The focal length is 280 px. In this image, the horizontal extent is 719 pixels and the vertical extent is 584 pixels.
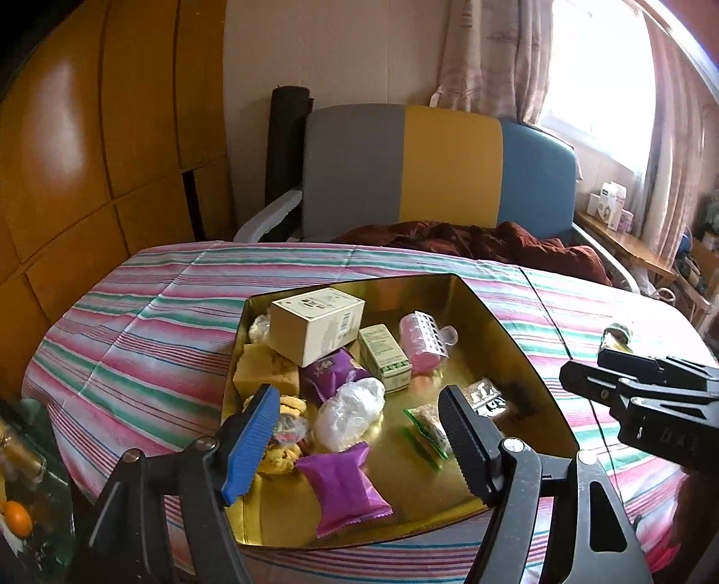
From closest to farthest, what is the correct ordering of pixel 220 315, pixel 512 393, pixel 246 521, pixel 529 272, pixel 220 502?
pixel 220 502
pixel 246 521
pixel 512 393
pixel 220 315
pixel 529 272

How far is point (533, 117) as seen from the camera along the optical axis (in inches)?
29.73

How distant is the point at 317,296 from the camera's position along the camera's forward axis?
29.0cm

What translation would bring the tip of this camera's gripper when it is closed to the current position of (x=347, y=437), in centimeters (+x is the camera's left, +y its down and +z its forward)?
(0.8, 5.9, 6.8)

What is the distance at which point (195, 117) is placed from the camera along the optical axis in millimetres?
772

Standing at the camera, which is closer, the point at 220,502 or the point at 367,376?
the point at 220,502

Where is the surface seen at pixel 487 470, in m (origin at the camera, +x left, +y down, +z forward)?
(-0.038, 0.045, 0.066)

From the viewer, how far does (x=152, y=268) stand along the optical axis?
1.589 ft

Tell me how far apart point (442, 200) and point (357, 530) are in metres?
0.961

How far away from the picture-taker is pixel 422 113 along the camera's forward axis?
76.9cm

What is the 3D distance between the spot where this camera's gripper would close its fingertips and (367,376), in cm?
11.9

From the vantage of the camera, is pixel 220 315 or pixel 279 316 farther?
pixel 220 315

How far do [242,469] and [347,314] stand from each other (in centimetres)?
22.0

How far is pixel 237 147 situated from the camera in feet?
3.516

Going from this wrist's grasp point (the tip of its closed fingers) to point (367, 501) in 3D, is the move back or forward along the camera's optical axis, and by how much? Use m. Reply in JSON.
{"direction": "forward", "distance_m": 0.025}

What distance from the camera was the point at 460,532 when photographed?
0.494ft

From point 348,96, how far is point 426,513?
1.316 m

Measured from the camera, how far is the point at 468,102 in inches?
31.79

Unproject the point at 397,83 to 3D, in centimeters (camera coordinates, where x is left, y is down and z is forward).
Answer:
(-16.5, -97.3, 85.0)

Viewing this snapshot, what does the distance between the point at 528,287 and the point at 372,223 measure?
654mm

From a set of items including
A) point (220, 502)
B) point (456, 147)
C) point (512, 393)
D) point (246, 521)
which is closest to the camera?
point (220, 502)

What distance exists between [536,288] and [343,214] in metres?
0.725

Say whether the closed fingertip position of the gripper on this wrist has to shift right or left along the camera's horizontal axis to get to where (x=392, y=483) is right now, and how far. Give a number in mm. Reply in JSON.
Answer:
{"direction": "right", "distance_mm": 28}

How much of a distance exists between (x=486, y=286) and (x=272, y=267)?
36.4cm

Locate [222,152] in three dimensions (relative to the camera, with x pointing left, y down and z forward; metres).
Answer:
(0.645, -0.775, 1.038)

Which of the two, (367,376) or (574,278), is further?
(574,278)

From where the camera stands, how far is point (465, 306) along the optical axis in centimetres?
32.3
